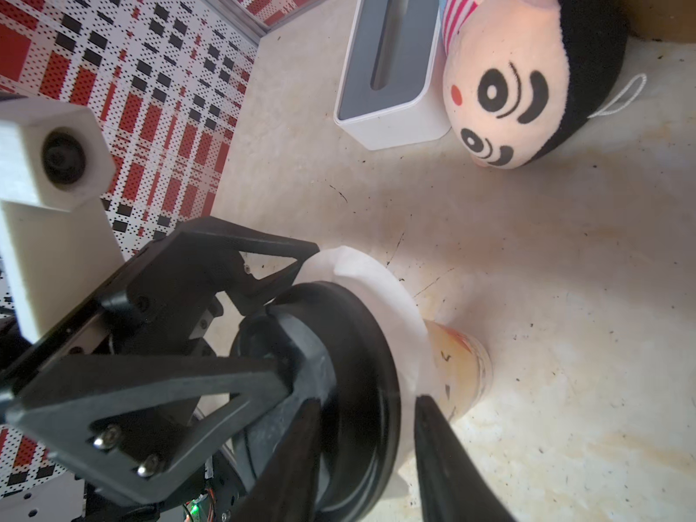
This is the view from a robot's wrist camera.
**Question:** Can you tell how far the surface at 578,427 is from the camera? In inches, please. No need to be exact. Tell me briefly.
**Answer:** The camera is separated from the surface at 578,427 by 8 in.

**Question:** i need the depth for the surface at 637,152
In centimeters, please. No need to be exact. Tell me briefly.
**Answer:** The z-distance from the camera to the surface at 637,152 is 20 cm.

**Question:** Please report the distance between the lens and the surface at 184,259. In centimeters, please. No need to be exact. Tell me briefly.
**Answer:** The surface at 184,259 appears at a camera distance of 17 cm.

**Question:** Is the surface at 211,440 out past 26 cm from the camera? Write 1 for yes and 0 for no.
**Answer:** 0

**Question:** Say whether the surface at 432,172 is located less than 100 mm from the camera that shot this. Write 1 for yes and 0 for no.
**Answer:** 0

